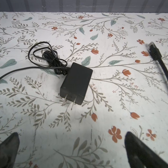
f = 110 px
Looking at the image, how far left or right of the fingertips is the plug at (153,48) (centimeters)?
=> right: 17.0 cm
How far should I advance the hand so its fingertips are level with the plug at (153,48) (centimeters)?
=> 15.7 cm
